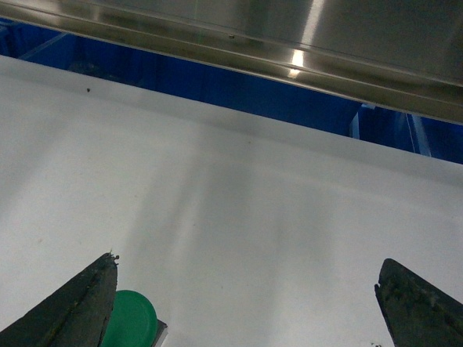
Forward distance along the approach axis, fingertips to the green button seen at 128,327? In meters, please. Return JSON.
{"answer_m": 0.028}
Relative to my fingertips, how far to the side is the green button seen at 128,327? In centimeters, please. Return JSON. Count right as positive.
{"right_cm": -5.6}
